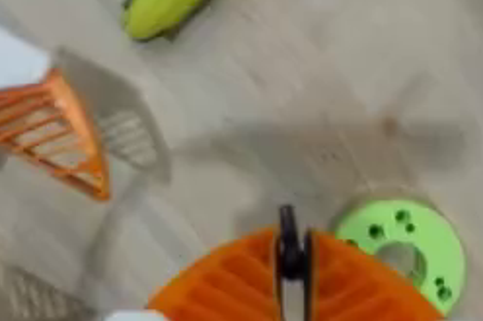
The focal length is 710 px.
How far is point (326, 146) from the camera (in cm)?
46.3
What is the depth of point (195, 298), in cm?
17.3
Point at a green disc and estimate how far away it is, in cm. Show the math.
Pixel: (406, 248)
Opposite edges: (359, 203), (465, 279)
Apparent span = sqrt((465 - 359)**2 + (279 - 203)**2) = 130 px
True span ~ 8.5 cm
Depth = focal length * true span / apparent span = 710 * 8.5 / 130 = 46.4 cm
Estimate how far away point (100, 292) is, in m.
0.466
